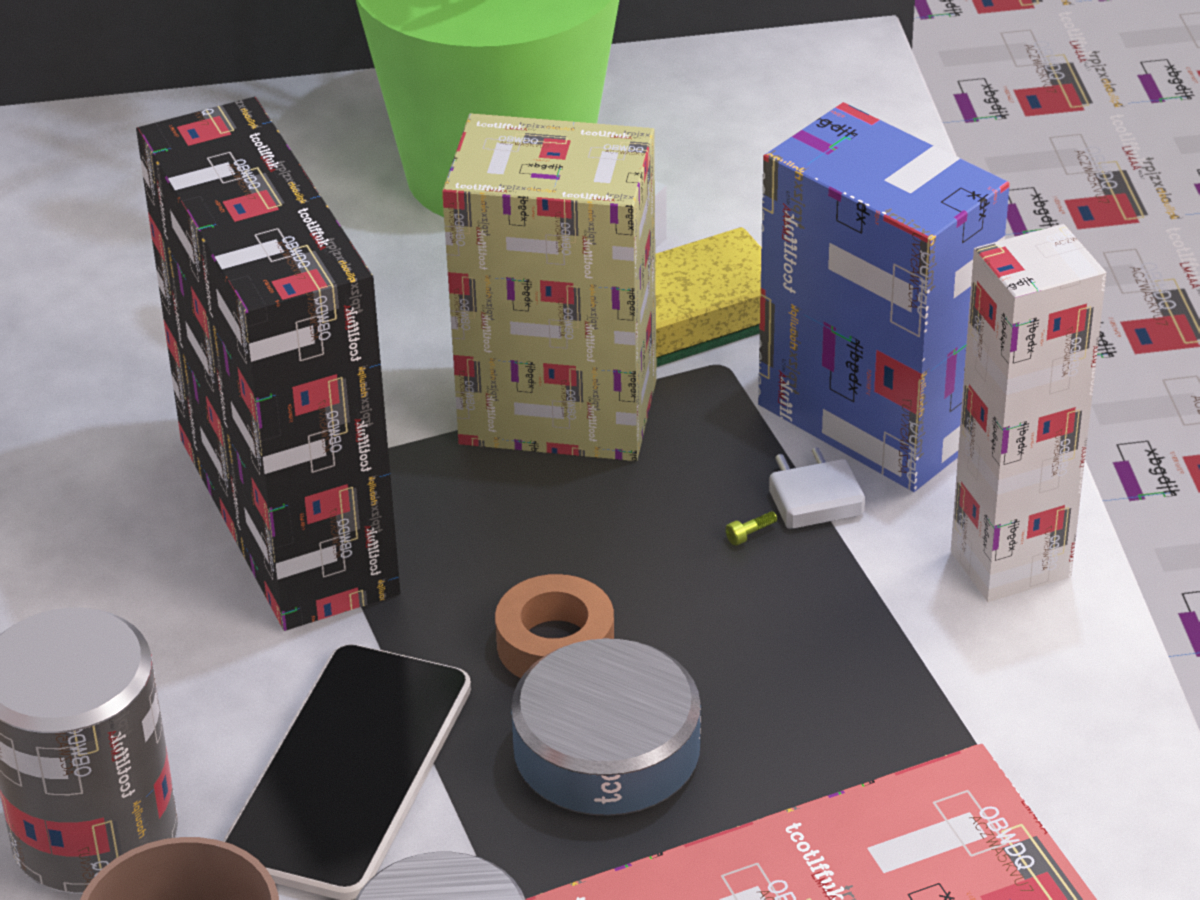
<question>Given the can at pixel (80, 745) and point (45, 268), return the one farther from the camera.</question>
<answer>point (45, 268)</answer>
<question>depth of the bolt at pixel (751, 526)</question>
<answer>1.49 m</answer>
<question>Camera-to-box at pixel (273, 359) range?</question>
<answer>1.34 m</answer>
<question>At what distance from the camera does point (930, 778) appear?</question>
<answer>1.35 m</answer>
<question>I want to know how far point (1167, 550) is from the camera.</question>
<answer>2.58 m</answer>
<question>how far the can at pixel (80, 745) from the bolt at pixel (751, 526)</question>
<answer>0.38 m</answer>
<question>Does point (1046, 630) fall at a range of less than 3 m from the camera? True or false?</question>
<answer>true</answer>
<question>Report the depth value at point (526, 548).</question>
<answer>1.49 m</answer>
